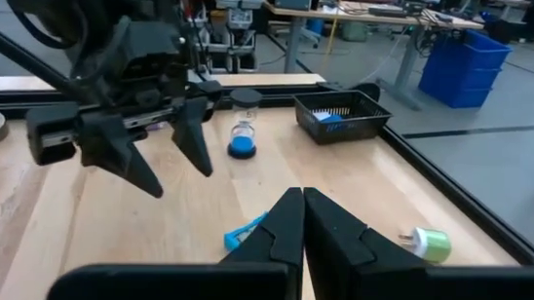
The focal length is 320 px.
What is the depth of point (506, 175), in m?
2.118
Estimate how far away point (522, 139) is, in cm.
258.8
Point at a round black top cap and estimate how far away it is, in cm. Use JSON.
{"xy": [246, 98], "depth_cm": 44.2}
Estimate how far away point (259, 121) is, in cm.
59.5
